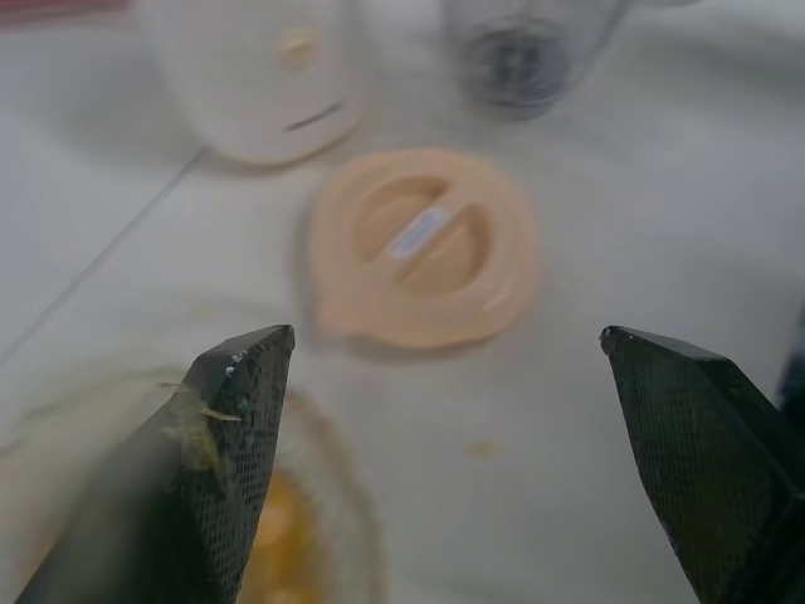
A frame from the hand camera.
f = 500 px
I need the width of the round cream plastic blender lid seen at column 423, row 251. Round it.
Answer: I'd estimate 13 centimeters.
From the camera, how far is the round cream plastic blender lid seen at column 423, row 251? Round it.
Answer: The depth is 27 centimeters.
